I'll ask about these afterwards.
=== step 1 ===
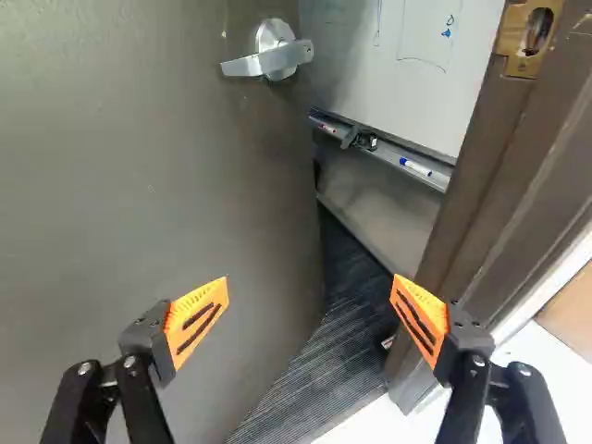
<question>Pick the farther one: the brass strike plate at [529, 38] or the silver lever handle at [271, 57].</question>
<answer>The farther one is the silver lever handle.</answer>
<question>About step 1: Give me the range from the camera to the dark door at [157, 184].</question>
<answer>Maybe 288 mm.</answer>
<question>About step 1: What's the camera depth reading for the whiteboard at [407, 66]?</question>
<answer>Somewhere near 622 mm.</answer>
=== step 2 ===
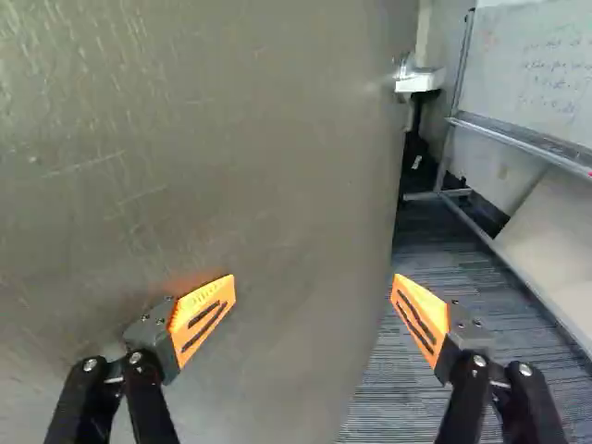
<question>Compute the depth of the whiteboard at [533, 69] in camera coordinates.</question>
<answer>Roughly 871 mm.</answer>
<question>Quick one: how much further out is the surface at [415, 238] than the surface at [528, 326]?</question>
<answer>Looks like 569 mm.</answer>
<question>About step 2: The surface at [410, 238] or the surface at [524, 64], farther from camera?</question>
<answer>I think the surface at [410, 238].</answer>
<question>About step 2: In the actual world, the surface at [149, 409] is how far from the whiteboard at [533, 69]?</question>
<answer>Best guess: 1487 mm.</answer>
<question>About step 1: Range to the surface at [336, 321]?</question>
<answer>1033 mm from the camera.</answer>
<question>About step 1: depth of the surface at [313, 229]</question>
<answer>That's 671 mm.</answer>
